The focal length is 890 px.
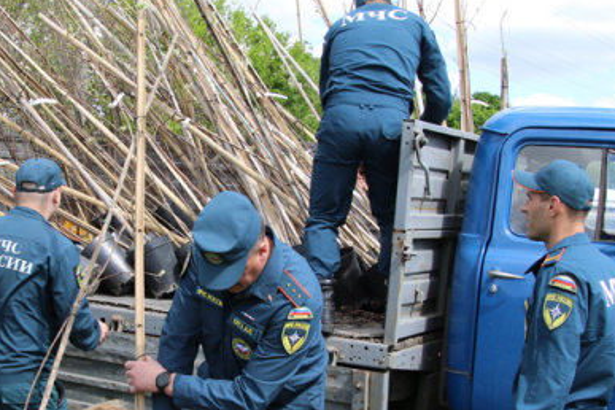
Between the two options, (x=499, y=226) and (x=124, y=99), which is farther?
(x=124, y=99)

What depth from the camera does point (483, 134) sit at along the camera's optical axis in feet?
13.5

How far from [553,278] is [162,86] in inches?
143

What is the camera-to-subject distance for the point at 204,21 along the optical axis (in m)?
6.49

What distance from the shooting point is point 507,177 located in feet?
13.2

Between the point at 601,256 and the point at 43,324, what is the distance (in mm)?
2274

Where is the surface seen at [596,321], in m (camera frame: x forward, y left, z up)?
(3.04, -0.94, -0.39)

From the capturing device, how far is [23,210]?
387cm

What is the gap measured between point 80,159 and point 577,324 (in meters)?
3.90

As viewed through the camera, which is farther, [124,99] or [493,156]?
[124,99]

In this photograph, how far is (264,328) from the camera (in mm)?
3080

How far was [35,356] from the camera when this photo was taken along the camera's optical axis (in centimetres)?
376

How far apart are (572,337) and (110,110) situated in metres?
4.10

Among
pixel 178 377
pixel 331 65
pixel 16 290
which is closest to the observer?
pixel 178 377

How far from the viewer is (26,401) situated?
3.67 m

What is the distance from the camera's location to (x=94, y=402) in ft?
13.4

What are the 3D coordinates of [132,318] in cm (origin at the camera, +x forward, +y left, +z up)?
(403, 81, -53)

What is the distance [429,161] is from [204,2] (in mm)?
2511

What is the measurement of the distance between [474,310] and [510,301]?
16cm

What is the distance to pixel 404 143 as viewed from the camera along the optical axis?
3.80 m

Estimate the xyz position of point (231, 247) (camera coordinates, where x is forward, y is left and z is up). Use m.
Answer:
(2.90, 0.25, -0.14)

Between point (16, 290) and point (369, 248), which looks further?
point (369, 248)

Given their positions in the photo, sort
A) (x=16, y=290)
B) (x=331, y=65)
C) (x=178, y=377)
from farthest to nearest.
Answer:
(x=331, y=65), (x=16, y=290), (x=178, y=377)
